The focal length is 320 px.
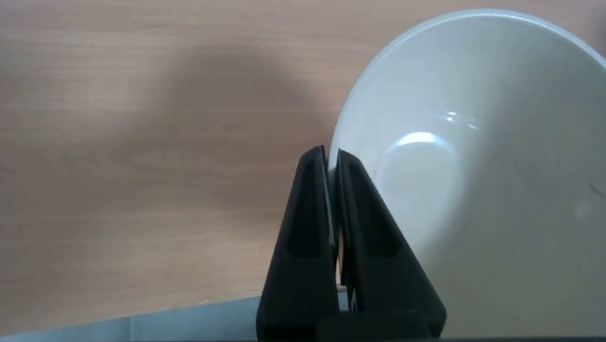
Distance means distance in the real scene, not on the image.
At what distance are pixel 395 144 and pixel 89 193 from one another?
188mm

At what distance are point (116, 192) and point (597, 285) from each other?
0.852ft

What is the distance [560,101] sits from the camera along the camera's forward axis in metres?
0.15

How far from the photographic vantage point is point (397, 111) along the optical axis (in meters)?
0.16

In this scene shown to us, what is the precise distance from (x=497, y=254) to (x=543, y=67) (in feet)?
0.31

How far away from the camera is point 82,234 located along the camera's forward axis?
7.51 inches

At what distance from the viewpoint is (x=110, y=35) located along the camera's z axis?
0.25 metres

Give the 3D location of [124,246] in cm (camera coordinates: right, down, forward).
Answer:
(-10.8, 4.6, 19.3)

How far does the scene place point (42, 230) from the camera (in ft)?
0.61

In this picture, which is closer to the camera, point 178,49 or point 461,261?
point 461,261

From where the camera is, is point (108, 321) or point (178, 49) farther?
point (178, 49)

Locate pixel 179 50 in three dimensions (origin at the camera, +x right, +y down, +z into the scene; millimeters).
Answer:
(-99, -97, 260)

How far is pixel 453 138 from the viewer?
0.17 m

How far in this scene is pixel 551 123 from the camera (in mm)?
158

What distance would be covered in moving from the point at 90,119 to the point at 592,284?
0.30 meters

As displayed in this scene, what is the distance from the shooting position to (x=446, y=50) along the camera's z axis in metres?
0.14

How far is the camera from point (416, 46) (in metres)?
0.14

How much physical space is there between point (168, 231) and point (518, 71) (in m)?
0.21

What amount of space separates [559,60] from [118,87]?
10.51 inches

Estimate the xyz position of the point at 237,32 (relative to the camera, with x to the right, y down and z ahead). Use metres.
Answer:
(-0.057, -0.121, 0.283)

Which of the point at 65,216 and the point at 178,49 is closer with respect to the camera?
the point at 65,216
